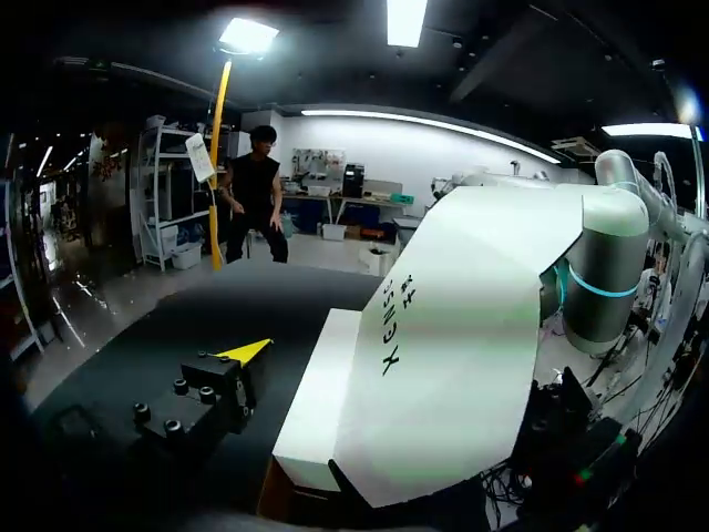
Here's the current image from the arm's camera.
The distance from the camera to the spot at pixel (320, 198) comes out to 427 cm.
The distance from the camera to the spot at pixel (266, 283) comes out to 63 cm.
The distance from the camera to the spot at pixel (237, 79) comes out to 299 cm.
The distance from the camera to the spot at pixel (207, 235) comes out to 299 cm.
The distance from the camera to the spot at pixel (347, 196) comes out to 430 cm.
